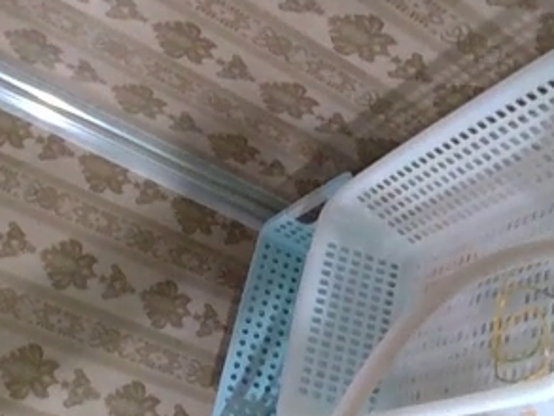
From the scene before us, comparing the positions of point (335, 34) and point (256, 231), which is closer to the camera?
point (335, 34)

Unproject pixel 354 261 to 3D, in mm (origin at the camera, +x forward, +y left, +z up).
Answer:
(754, -79, -56)

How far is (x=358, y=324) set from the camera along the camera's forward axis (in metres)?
0.727

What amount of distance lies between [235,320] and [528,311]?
491mm

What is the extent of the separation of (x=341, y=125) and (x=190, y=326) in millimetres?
327

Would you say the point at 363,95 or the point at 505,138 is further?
the point at 363,95

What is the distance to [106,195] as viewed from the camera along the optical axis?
96.7 cm

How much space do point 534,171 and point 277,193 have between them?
47.4 centimetres

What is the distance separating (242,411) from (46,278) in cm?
28.8

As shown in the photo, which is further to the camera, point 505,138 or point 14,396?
point 14,396

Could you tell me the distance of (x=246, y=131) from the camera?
936 mm

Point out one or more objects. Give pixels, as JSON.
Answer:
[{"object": "white cord", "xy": [551, 250]}]

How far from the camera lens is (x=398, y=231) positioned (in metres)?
0.760

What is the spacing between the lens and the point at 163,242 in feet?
3.231

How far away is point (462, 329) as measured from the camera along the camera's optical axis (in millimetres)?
651

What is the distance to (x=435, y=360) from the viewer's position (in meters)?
0.665

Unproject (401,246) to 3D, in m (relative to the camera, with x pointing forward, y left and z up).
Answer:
(0.764, -0.129, -0.041)

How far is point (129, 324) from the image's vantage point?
92.6 cm
